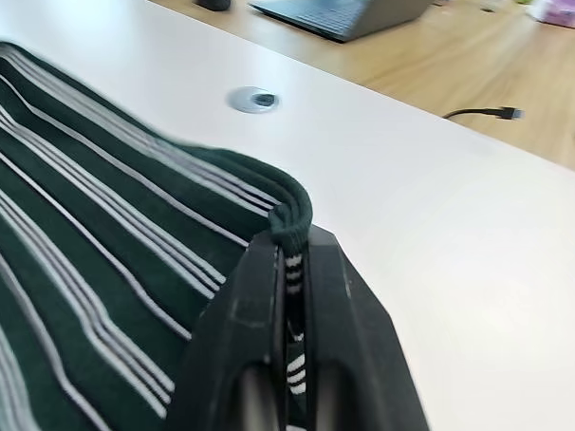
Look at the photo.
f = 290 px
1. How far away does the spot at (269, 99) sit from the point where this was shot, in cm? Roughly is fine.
34 cm.
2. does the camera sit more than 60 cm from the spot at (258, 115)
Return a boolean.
false
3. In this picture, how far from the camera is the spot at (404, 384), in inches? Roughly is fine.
It's roughly 2 in from the lens.
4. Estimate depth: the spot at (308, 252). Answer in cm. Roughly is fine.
Estimated at 7 cm.
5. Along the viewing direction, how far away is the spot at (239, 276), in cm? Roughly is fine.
7 cm.
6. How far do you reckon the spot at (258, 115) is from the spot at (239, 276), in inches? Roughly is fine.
Straight line: 11 in.
